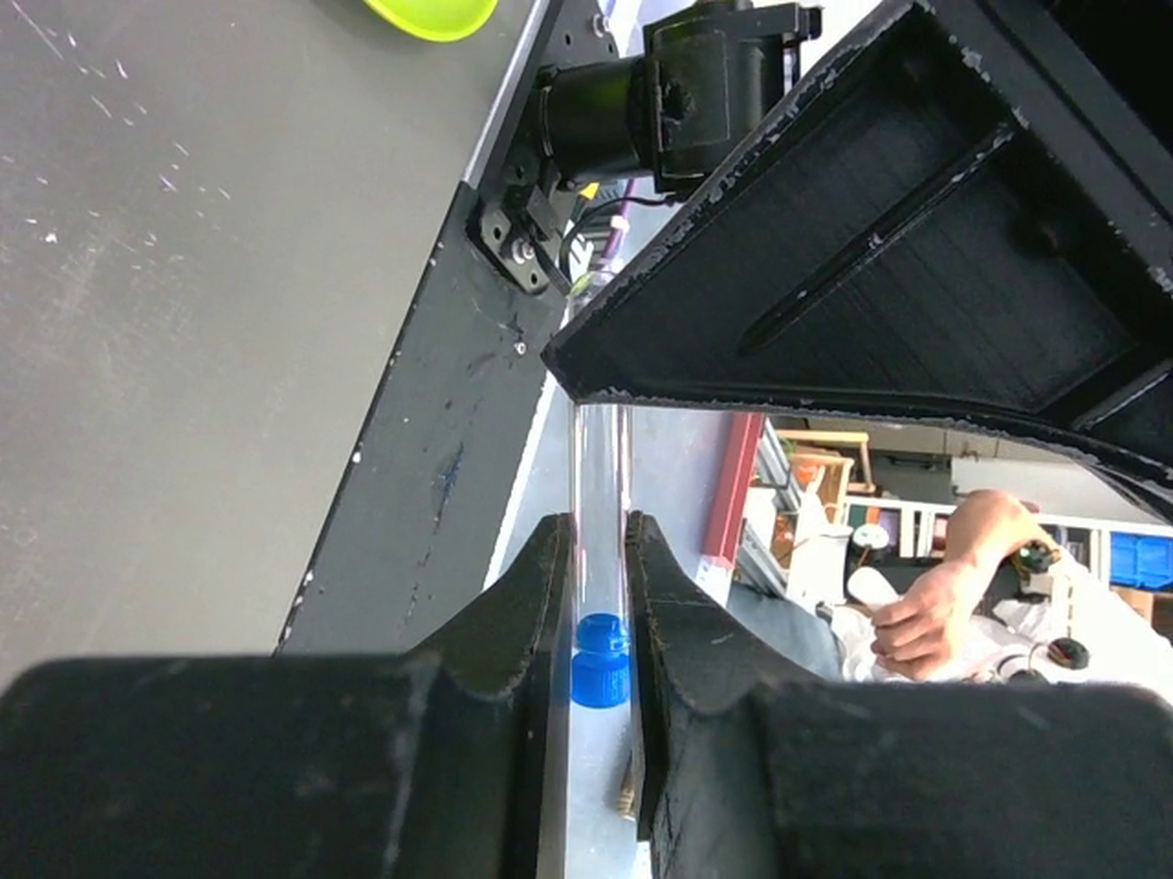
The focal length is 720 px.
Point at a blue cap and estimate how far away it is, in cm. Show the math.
Pixel: (600, 667)
Edge pixels: (601, 614), (601, 707)
Apparent size = 707 - 614 = 93 px
Real size ~ 1.9 cm
Distance from the camera = focal length * real size / apparent size = 720 * 1.9 / 93 = 14.7 cm
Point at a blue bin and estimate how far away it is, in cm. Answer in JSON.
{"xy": [1142, 559], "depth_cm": 306.4}
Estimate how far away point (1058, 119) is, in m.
0.088
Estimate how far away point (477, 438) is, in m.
0.380
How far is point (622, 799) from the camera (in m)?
0.569
